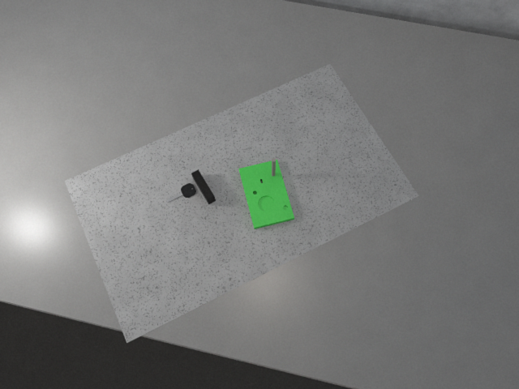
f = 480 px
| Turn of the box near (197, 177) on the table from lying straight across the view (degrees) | 59 |
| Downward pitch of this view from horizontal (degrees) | 69 |
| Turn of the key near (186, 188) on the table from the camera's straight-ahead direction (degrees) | 65 |
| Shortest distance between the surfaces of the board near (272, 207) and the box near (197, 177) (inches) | 2 |
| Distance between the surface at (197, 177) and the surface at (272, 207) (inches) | 6 |
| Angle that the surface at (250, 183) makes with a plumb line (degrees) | 90 |
